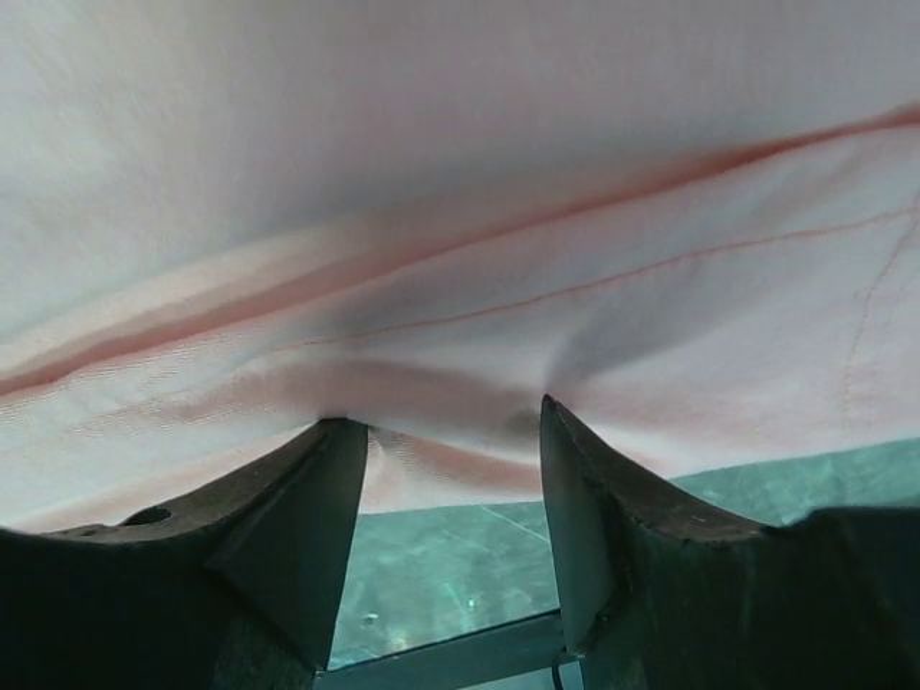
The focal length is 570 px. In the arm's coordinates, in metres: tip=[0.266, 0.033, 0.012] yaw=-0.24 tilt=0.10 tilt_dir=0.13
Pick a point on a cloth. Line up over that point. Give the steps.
Cloth: at (407, 216)
Where the gripper would land: (451, 412)
Error right in the image ≈ -0.006 m
Error up in the image ≈ 0.058 m
Image right, in the arm's axes = (cos(yaw), sin(yaw)) = (cos(-0.24), sin(-0.24)) = (0.971, -0.238)
Image up, in the arm's axes = (-sin(yaw), cos(yaw)) = (0.238, 0.971)
Move = error right · image right + error up · image up = -0.006 · (0.971, -0.238) + 0.058 · (0.238, 0.971) = (0.008, 0.058) m
Goal = tip + move = (0.266, 0.033) + (0.008, 0.058) = (0.274, 0.091) m
Distance to move = √(0.008² + 0.058²) = 0.059 m
Lined up before the move (within 0.02 m)? 0.059 ≥ 0.02, so no
